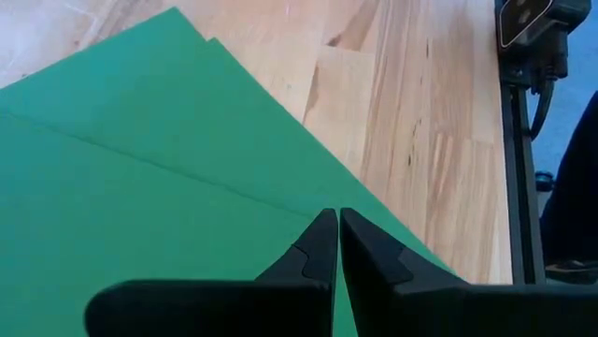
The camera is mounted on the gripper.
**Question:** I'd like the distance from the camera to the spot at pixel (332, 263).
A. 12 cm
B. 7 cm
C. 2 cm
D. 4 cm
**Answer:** B

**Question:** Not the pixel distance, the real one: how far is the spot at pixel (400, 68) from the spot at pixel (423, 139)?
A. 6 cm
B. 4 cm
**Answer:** A

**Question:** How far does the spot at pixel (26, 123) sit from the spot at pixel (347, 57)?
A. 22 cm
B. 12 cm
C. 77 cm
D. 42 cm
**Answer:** A

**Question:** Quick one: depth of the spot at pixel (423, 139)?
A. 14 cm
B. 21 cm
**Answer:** B

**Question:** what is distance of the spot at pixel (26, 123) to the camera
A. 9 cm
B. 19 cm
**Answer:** B

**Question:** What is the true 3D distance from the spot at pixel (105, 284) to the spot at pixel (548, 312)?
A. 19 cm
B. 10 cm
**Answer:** A

